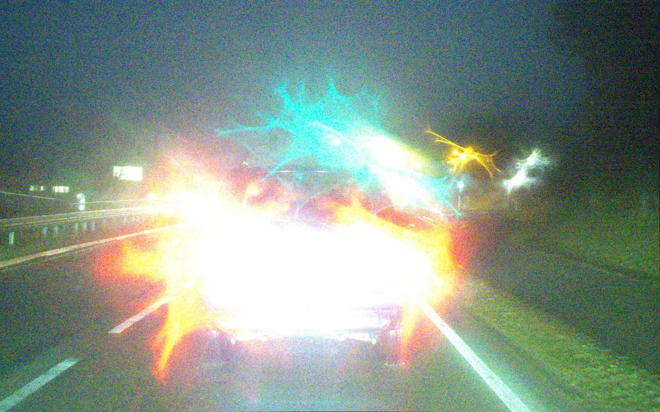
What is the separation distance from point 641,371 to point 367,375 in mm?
2115

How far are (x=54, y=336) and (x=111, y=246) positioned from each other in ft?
59.9

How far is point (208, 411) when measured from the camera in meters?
8.19

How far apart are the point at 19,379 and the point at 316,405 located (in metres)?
2.48

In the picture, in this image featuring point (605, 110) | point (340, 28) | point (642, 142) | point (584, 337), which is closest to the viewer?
point (340, 28)

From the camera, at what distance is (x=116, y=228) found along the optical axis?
34061 mm

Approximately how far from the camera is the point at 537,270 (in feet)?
69.0

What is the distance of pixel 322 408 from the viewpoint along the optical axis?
8605 millimetres

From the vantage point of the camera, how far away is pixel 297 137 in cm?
899

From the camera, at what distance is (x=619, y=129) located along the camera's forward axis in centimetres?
3883

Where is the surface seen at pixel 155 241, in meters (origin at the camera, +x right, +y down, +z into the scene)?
(-1.32, 0.30, 9.03)

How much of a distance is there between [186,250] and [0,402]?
1808 mm

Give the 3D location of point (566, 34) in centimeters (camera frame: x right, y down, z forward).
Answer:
(783, -546, 3864)

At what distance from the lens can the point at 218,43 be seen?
7.92 meters

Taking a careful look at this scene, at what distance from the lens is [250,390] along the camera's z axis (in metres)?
8.95

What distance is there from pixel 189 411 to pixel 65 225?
25.8 m

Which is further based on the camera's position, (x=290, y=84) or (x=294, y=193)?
(x=294, y=193)

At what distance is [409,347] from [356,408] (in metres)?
0.67

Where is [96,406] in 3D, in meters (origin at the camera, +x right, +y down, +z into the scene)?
(-1.64, 1.44, 8.35)

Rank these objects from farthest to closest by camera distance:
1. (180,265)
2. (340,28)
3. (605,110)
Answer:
(605,110) > (180,265) > (340,28)

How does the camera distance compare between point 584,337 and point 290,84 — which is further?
point 584,337

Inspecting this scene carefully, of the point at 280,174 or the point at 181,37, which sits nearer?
the point at 181,37

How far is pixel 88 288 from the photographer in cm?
1763
